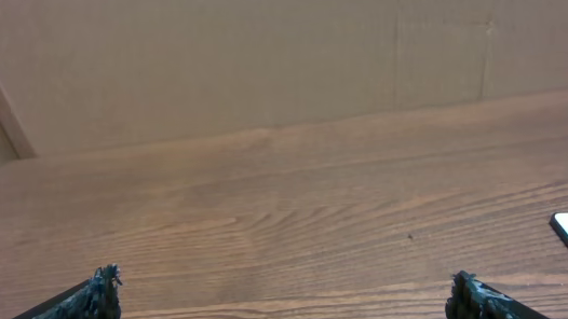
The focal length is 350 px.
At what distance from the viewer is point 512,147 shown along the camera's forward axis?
0.453 meters

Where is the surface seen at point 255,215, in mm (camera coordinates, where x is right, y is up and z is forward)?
(-33, -65, 407)

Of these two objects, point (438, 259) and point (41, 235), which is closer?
point (438, 259)

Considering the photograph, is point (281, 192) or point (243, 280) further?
point (281, 192)

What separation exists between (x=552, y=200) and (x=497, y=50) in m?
0.308

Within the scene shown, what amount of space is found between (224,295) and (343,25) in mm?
429

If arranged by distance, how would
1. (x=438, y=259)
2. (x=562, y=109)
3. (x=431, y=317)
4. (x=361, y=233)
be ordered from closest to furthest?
(x=431, y=317), (x=438, y=259), (x=361, y=233), (x=562, y=109)

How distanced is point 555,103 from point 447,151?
9.20 inches

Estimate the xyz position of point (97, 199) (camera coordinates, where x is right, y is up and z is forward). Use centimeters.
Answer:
(-26.3, -5.7, 49.5)

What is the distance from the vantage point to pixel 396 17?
53.9 centimetres

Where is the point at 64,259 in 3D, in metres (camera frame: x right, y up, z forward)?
(-0.246, -0.112, 0.389)

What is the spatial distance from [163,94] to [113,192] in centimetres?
18.8

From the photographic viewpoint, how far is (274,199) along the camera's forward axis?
0.428m

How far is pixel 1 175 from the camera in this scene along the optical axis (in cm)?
62.3

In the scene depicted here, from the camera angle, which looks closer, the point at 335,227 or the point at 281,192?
the point at 335,227

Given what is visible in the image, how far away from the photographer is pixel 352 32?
549mm

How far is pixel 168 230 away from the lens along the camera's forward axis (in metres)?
0.405

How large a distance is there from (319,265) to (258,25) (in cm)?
38.3

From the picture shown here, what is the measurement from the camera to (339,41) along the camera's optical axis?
555 millimetres

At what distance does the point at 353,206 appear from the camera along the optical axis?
394 mm

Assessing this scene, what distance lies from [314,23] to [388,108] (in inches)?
7.47

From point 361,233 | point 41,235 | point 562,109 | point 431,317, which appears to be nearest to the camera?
point 431,317

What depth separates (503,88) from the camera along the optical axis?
587 millimetres
